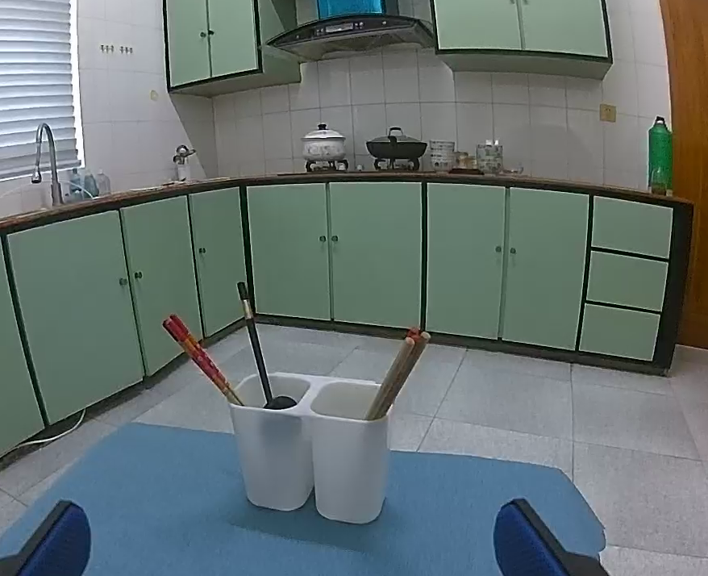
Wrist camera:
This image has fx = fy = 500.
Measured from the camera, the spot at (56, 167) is 182 centimeters away.
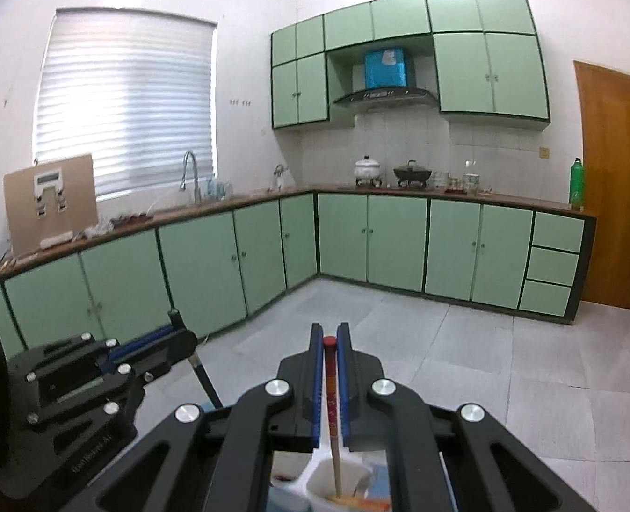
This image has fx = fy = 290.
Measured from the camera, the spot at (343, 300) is 210 centimeters away.
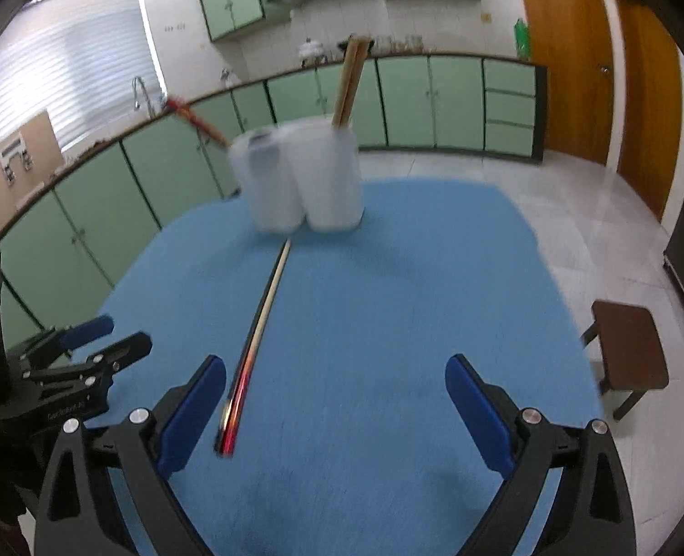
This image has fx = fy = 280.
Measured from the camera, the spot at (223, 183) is 168 centimeters away.
